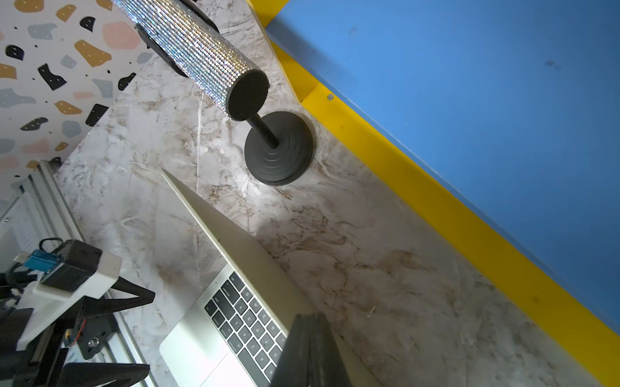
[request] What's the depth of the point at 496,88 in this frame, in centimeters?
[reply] 17.1
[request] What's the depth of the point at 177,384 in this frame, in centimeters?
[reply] 34.2
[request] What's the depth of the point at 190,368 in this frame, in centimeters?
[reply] 33.7
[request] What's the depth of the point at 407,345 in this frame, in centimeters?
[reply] 27.7
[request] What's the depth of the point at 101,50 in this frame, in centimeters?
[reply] 47.3
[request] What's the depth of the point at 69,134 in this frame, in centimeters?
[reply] 52.4
